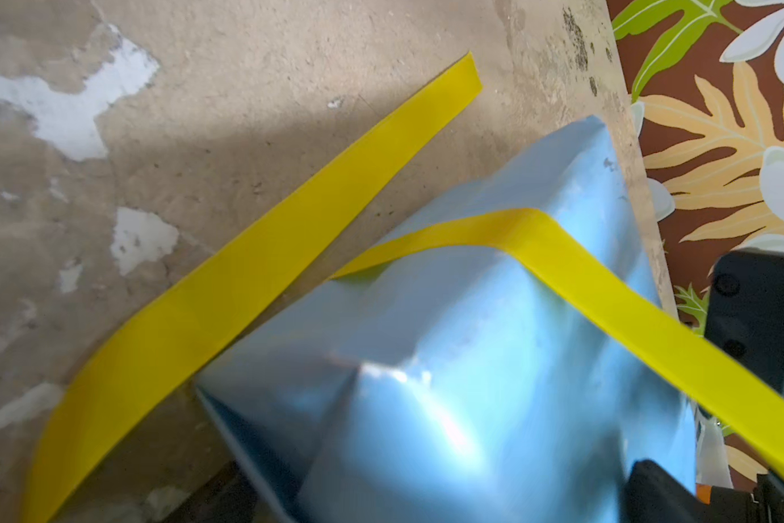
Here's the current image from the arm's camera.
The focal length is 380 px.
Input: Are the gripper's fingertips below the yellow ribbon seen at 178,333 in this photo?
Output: Yes.
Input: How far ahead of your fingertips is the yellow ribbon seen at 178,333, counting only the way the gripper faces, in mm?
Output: 17 millimeters.
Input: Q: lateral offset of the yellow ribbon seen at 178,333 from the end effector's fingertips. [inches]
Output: Left by 2.7 inches.
